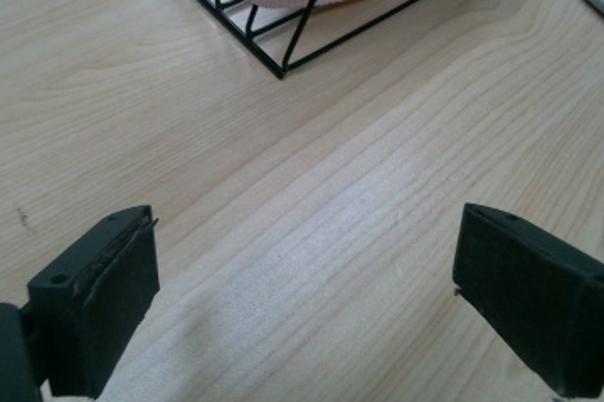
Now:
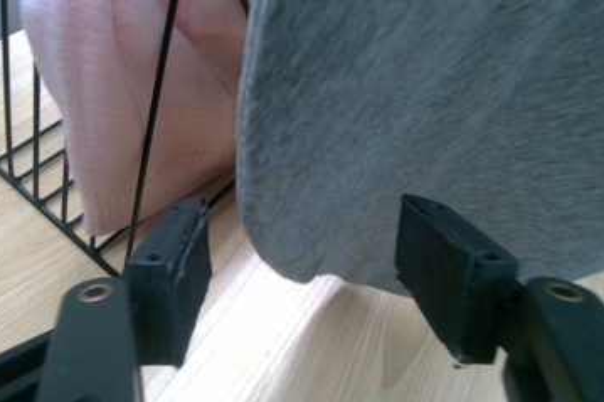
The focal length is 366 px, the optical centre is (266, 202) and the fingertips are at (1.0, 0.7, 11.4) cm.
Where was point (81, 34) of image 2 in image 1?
out of view
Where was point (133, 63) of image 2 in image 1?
out of view
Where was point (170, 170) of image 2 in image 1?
out of view
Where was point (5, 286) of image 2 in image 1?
[149, 53]
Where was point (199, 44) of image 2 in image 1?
out of view
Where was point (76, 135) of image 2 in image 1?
out of view
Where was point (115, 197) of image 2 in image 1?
out of view
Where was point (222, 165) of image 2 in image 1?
out of view
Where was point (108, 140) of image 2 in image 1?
out of view
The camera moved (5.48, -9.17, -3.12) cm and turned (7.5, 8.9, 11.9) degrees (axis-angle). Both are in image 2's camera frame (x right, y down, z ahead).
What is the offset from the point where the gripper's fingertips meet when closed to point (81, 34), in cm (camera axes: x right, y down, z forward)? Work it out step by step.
Same point in image 1: out of view, so can't triangulate
Depth by eye ≈ 13.7 cm
Right of the camera = (x - centre x) × depth / focal length = (81 - 266) × 13.7 / 366 = -6.9 cm
Down from the camera = (y - centre y) × depth / focal length = (34 - 202) × 13.7 / 366 = -6.3 cm
Offset = (right, down, depth) - fingertips = (-6.9, -6.3, 13.7) - (1.0, 0.7, 11.4) = (-7.9, -7.0, 2.3) cm
Would closing now pinch that exact spot? no
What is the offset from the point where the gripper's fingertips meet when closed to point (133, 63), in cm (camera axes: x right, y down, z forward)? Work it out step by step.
Same point in image 1: out of view, so can't triangulate
Depth by eye ≈ 15.5 cm
Right of the camera = (x - centre x) × depth / focal length = (133 - 266) × 15.5 / 366 = -5.6 cm
Down from the camera = (y - centre y) × depth / focal length = (63 - 202) × 15.5 / 366 = -5.9 cm
Offset = (right, down, depth) - fingertips = (-5.6, -5.9, 15.5) - (1.0, 0.7, 11.4) = (-6.6, -6.6, 4.1) cm
Would closing now pinch that exact spot? no
